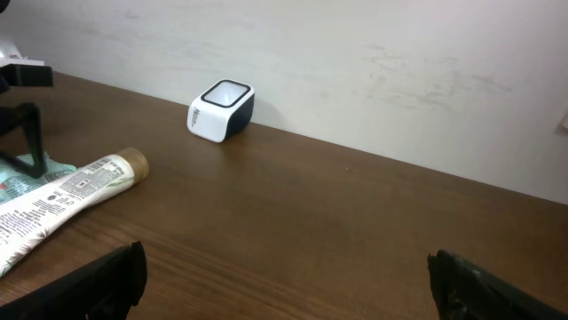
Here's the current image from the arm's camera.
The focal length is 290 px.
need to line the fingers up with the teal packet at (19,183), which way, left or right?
left
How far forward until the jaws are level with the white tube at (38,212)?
0.155 meters
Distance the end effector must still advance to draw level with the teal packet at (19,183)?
0.209 meters
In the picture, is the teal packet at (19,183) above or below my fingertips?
above
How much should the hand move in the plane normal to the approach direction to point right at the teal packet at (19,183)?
0.299 meters left, 0.089 meters down
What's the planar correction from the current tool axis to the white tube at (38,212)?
0.235 meters left, 0.089 meters down
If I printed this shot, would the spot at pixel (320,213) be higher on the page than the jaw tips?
yes
